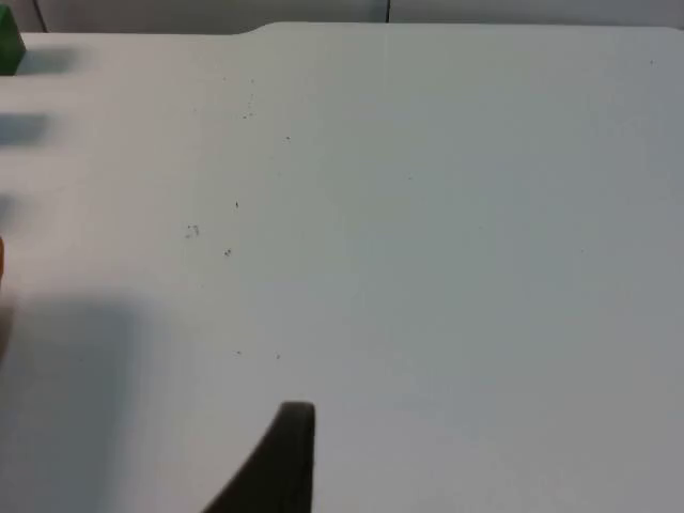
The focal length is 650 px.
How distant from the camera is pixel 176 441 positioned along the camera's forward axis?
1.321 ft

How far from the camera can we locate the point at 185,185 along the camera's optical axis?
557 mm

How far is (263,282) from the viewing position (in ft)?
1.599

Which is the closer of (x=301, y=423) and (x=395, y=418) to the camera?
(x=301, y=423)

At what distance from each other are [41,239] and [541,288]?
38.6 centimetres

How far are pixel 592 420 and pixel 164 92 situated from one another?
1.600 feet

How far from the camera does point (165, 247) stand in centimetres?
50.9

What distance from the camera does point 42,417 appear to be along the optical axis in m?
0.412

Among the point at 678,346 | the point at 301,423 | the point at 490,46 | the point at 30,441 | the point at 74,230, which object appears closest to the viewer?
the point at 301,423

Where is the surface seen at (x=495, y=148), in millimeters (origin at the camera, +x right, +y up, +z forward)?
(142, 117, 600)

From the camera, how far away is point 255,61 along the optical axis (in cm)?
68.5

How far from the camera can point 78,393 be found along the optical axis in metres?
0.423

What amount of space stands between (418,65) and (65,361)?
45.8cm

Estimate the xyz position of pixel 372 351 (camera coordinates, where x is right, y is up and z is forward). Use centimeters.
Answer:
(2.2, -5.2, 44.9)

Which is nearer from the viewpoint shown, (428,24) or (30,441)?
(30,441)

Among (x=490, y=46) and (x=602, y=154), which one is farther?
(x=490, y=46)

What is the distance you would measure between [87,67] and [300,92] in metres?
0.221

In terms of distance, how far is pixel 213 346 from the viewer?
0.448 m

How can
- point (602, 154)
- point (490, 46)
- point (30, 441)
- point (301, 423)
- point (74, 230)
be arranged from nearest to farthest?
point (301, 423), point (30, 441), point (74, 230), point (602, 154), point (490, 46)

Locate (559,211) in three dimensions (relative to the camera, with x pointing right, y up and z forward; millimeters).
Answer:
(182, 54, 547)

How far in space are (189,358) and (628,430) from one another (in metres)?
0.288

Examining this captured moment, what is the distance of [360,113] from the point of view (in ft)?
2.068

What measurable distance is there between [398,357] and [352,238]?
117 mm
